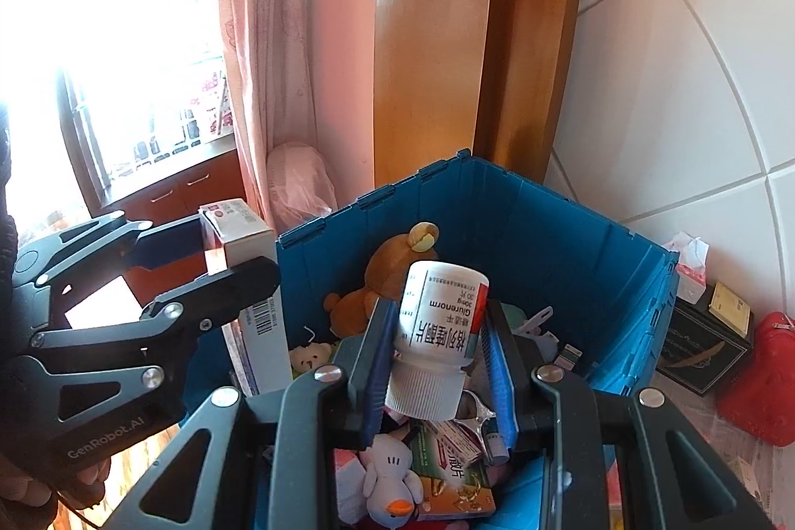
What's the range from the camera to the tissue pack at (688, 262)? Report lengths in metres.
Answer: It's roughly 0.483 metres from the lens.
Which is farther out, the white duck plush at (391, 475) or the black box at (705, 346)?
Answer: The farther one is the black box.
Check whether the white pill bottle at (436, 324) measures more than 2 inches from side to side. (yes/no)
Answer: No.
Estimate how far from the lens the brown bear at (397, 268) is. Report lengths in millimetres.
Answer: Roughly 422 millimetres from the viewpoint.
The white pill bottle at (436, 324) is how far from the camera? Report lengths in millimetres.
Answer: Around 102 millimetres.
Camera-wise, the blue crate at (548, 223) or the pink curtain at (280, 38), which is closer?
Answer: Closer: the blue crate
